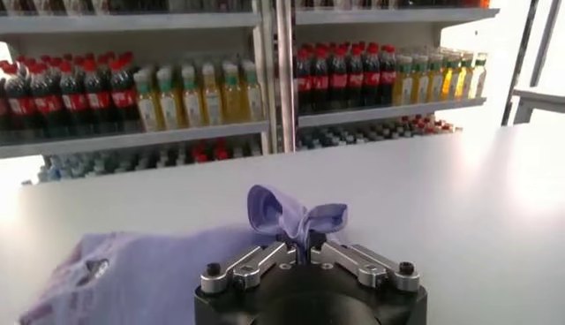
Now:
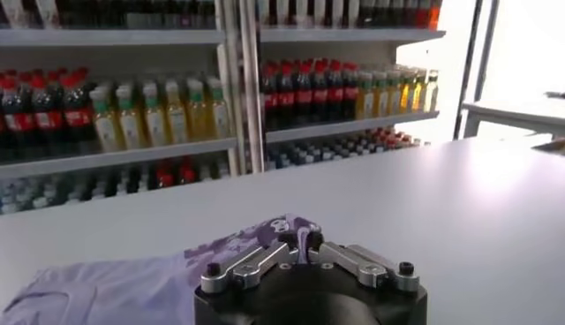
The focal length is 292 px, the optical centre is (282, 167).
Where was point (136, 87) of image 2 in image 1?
[175, 70]
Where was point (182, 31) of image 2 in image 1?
[219, 14]
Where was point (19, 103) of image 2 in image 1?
[74, 85]
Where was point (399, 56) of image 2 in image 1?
[444, 39]
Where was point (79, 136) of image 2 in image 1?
[124, 116]
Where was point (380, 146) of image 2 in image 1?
[417, 133]
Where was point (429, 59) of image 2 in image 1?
[478, 41]
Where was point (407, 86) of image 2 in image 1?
[450, 70]
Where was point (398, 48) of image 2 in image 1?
[443, 29]
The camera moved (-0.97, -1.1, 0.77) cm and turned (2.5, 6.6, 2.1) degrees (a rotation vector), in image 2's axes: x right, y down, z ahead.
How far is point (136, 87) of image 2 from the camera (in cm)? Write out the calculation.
In image 1: (175, 70)
Lens distortion: small
Corrected for the turn = (175, 70) rotated by (-2.5, -6.6, -2.1) degrees = (133, 84)
Shift in x = 133 - 136 = -3 px, too small to triangulate
Depth ~ 99.4 cm
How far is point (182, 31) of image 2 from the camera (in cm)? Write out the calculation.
In image 1: (219, 14)
Lens distortion: small
Corrected for the turn = (219, 14) rotated by (-2.5, -6.6, -2.1) degrees = (179, 28)
Shift in x = 179 - 182 = -3 px, too small to triangulate
Depth ~ 89.3 cm
